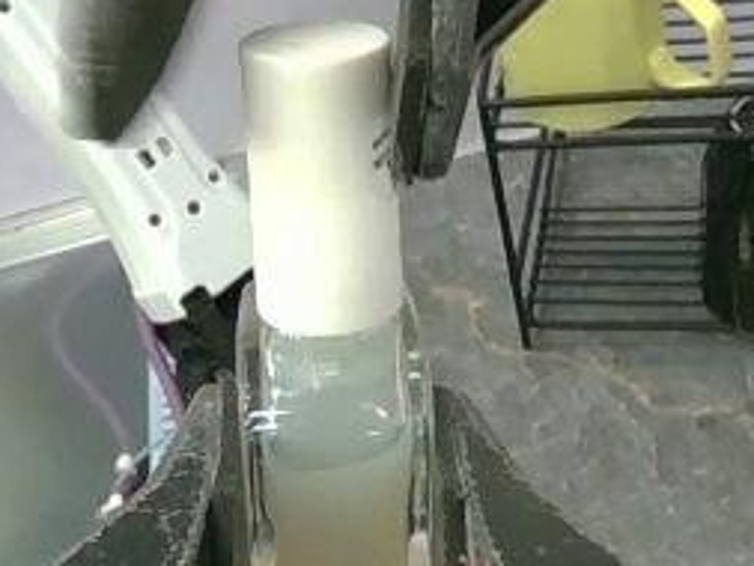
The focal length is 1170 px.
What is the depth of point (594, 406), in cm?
62.2
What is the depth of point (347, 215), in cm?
11.7
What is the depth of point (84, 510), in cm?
64.6
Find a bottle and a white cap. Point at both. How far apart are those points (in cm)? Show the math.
Bottle: at (335, 391), depth ≈ 12.5 cm
White cap: at (317, 78), depth ≈ 11.1 cm
Difference in the image plane ≈ 3.1 cm
Depth difference = 12.5 - 11.1 = 1.4 cm
Straight-line distance = sqrt(difference in the image plane^2 + depth difference^2) = sqrt(3.1^2 + 1.4^2) = 3.4 cm
